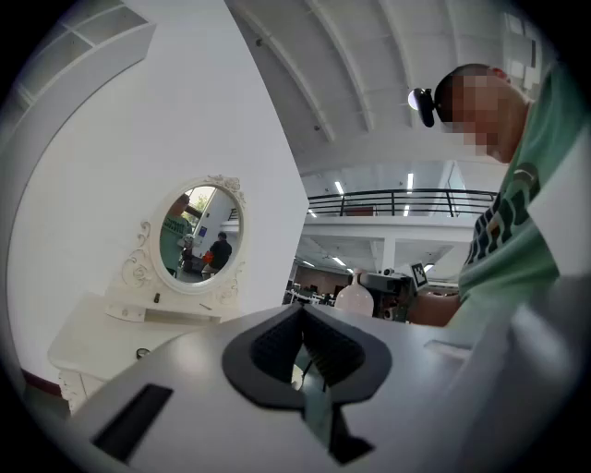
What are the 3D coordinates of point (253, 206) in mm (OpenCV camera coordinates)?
(-306, -207, 941)

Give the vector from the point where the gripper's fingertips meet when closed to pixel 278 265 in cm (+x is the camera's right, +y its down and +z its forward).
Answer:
(-17.5, 21.0, 110.7)

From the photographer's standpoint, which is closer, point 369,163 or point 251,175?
point 251,175

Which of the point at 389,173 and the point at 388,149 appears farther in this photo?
the point at 389,173

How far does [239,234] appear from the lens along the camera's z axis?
0.894m

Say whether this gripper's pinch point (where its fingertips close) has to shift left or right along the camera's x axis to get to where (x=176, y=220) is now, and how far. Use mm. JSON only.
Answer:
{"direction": "left", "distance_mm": 625}

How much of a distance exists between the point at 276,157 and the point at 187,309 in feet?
4.094

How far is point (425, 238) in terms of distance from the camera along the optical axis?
216.2 centimetres

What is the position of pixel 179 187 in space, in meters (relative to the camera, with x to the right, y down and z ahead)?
(-0.574, -0.239, 0.543)

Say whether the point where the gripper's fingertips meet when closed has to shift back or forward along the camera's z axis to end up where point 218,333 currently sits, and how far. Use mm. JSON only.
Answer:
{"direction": "back", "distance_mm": 51}

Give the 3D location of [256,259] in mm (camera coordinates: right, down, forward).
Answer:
(-299, 169, 988)

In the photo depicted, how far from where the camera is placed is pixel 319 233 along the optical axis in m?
3.518

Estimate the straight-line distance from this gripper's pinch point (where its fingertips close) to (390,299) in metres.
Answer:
0.260

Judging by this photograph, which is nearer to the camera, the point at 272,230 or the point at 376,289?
the point at 376,289

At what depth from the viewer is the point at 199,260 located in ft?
2.303

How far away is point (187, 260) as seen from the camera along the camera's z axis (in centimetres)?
64.3

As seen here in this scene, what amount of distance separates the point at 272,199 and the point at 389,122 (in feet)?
16.647

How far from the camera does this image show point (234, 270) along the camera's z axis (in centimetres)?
83.2

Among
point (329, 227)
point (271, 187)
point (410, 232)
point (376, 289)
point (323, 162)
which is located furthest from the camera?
point (323, 162)

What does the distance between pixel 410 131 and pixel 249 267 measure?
578.6 centimetres

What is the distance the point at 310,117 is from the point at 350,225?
394.6 cm

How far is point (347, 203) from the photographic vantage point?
12.448ft

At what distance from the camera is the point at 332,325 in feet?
0.237

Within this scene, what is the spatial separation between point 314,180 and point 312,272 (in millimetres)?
4487

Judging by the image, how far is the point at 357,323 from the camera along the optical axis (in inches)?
2.69

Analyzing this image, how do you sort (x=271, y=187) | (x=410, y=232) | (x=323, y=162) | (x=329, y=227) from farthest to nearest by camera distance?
(x=323, y=162) → (x=329, y=227) → (x=410, y=232) → (x=271, y=187)

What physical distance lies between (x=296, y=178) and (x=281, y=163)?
27.2 centimetres
